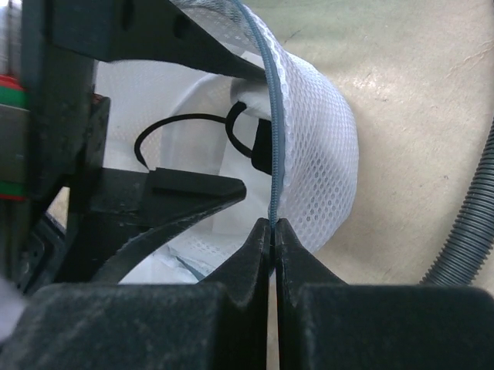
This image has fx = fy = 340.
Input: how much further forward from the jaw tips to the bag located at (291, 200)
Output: 0.6 in
